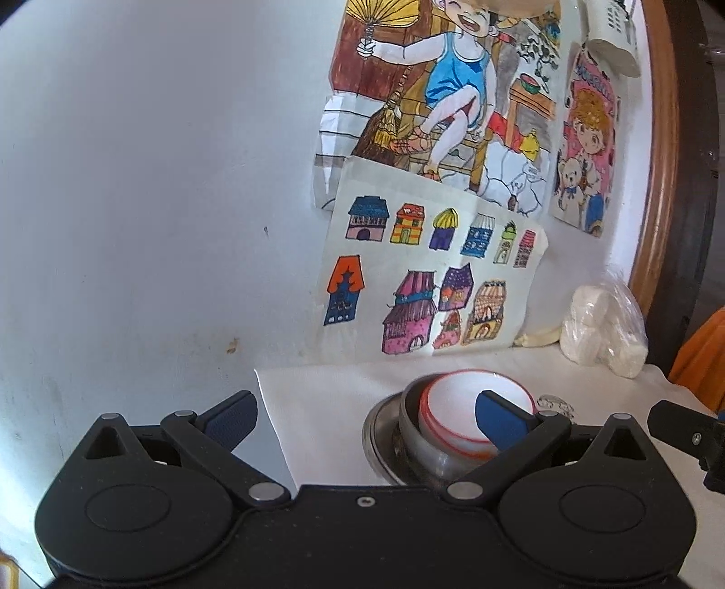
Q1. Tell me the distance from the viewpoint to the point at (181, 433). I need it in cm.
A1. about 7.8 centimetres

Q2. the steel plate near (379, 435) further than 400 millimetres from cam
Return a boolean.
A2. false

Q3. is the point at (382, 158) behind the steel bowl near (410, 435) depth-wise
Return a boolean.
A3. true

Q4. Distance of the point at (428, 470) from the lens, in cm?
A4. about 21.2 centimetres

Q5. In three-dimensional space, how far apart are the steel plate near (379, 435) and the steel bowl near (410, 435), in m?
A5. about 0.036 metres

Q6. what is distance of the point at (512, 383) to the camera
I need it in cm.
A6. about 25.9 centimetres

